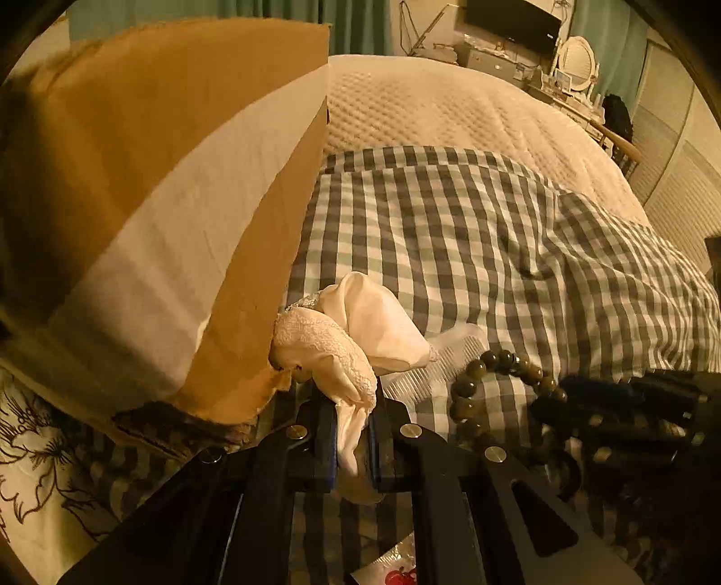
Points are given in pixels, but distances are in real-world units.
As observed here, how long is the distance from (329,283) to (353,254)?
0.027 meters

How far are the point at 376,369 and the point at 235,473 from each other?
63 millimetres

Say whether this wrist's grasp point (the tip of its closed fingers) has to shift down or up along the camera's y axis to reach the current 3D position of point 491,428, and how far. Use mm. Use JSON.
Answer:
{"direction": "down", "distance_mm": 31}

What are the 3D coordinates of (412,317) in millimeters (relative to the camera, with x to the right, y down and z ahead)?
(36, 5, 157)

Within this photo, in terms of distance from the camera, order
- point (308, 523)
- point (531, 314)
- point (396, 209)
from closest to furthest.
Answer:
point (308, 523) < point (531, 314) < point (396, 209)

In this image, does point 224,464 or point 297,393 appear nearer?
point 224,464

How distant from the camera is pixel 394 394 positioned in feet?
0.444

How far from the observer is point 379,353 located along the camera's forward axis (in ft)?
0.331

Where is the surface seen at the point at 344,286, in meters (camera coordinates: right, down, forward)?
(-0.002, -0.009, 0.116)

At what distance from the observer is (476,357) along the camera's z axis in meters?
0.154

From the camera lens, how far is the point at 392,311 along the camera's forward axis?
0.108m

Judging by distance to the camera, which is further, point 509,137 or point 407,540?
point 509,137

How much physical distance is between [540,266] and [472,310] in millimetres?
77

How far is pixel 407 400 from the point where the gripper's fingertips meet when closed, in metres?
0.032

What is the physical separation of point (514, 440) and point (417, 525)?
110 mm

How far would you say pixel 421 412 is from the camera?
0.131 m

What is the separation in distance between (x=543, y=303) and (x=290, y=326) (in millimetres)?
168

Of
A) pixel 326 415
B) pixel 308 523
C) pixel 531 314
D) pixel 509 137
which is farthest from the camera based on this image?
pixel 509 137

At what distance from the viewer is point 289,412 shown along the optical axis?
127 mm

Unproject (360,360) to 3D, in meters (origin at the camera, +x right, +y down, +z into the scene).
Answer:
(0.004, 0.018, 0.095)

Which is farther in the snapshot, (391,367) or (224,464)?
(391,367)

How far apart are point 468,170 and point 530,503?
9.21 inches

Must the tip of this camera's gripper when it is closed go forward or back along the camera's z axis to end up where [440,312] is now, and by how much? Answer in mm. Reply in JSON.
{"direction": "forward", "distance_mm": 29}

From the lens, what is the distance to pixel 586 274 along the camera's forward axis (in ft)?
0.483

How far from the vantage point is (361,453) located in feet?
0.276

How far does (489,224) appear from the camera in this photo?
0.183 m

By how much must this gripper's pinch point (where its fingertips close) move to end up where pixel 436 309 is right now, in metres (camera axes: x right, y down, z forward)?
(0.052, -0.034, 0.030)
